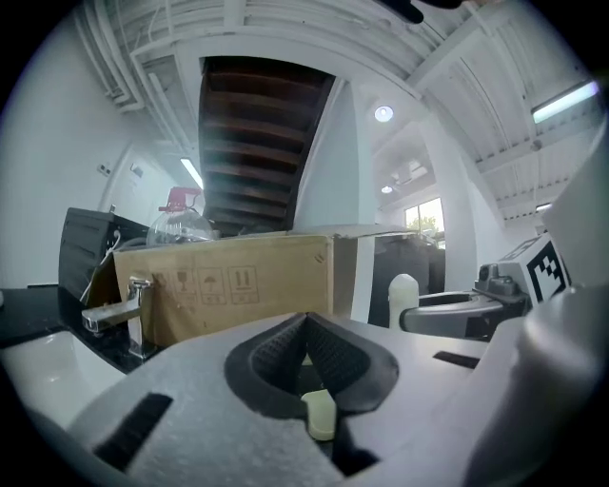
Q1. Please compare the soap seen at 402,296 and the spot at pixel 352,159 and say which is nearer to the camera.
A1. It looks like the soap seen at 402,296 is nearer.

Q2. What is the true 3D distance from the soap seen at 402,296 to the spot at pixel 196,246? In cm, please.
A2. Just about 31.8 centimeters.

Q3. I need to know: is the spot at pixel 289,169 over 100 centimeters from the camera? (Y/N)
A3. Y

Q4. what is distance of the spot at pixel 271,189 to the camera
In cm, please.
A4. It's 196.6 centimeters away.

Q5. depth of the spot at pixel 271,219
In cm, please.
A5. 236.3 centimeters or so.

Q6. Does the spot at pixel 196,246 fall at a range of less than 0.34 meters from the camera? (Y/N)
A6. Y

